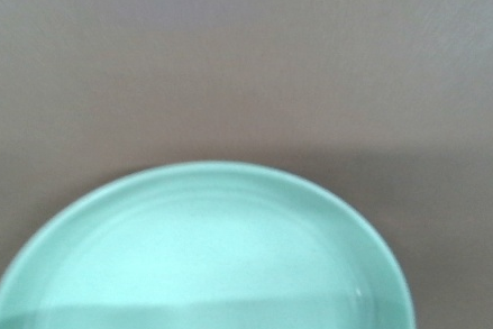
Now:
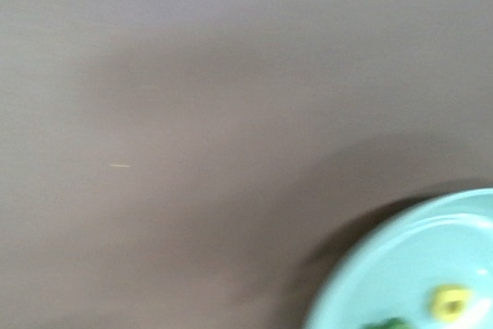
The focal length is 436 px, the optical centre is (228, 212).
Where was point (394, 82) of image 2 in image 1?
[237, 18]
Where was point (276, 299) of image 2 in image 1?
[18, 232]
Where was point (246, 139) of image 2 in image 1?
[29, 7]
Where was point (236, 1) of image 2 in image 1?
out of view
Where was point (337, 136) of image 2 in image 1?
[147, 54]
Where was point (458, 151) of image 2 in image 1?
[300, 141]
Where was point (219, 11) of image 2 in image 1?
out of view
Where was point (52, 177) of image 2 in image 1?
out of view
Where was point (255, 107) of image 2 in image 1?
out of view
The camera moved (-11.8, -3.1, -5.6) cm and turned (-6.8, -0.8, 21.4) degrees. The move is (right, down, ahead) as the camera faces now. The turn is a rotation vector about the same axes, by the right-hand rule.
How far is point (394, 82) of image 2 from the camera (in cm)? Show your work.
Match in image 1: (237, 18)
Lens distortion: small
With the camera's turn undone = (237, 18) rotated by (6.8, 0.8, -21.4) degrees = (158, -37)
Disparity in x = 158 - 394 = -236 px
Pixels from centre = 158 - 228 = -70 px
Depth = (focal length * move right - pixels from centre * move ahead) / disparity = (436 * (-11.8) - (-70) * (-5.6)) / (-236) = (-5144.8 - 392) / (-236) = -5536.8 / (-236) = 23.5 cm
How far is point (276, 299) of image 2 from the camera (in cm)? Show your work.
Match in image 1: (18, 232)
Lens distortion: small
With the camera's turn undone = (18, 232) rotated by (6.8, 0.8, -21.4) degrees = (39, 255)
Disparity in x = 39 - 276 = -237 px
Pixels from centre = 39 - 228 = -189 px
Depth = (focal length * move right - pixels from centre * move ahead) / disparity = (436 * (-11.8) - (-189) * (-5.6)) / (-237) = (-5144.8 - 1058.4) / (-237) = -6203.2 / (-237) = 26.2 cm
